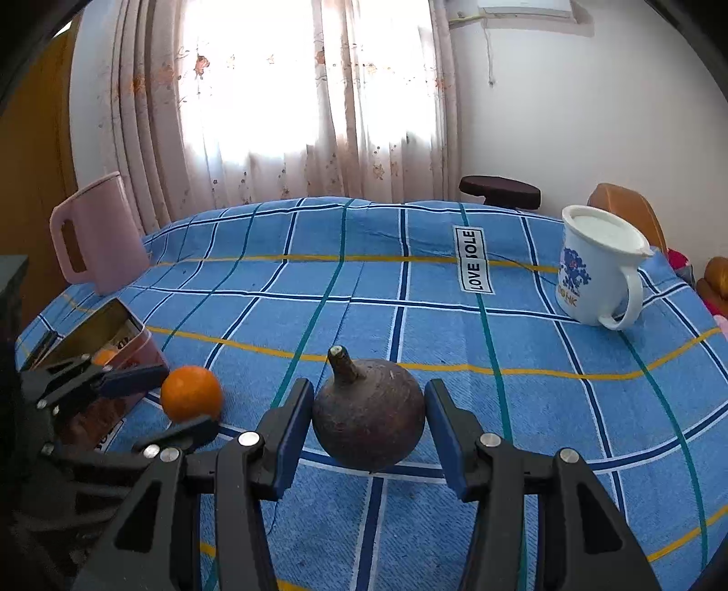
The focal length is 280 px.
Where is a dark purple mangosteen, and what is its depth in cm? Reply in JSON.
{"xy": [370, 414], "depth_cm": 9.4}
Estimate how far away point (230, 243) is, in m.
0.384
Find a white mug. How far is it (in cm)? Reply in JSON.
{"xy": [598, 268], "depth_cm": 17.8}
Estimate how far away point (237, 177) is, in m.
1.008
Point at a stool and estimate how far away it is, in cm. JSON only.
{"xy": [499, 190], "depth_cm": 156.5}
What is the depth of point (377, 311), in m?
0.251
